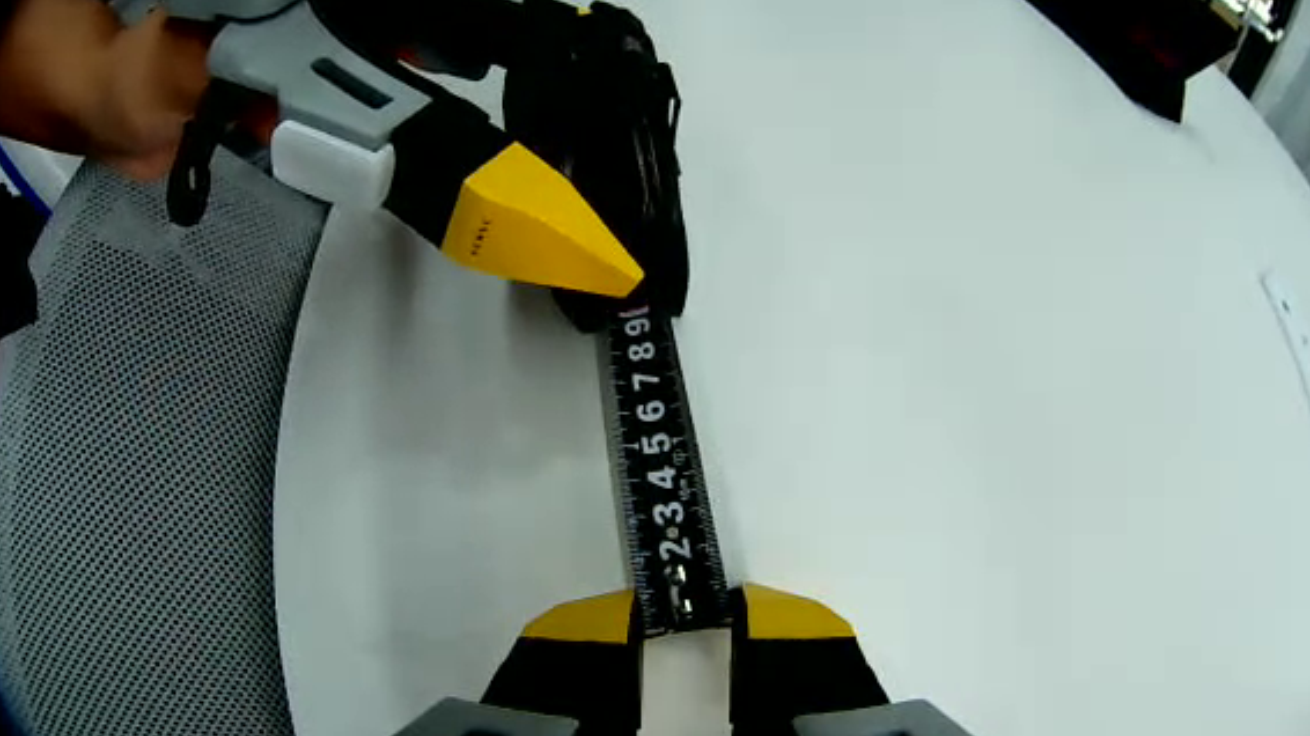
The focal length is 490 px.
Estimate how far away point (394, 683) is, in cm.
11.4
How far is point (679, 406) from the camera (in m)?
0.12
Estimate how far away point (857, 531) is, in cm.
13.0
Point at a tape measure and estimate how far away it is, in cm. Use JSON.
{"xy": [679, 584], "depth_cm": 10.6}
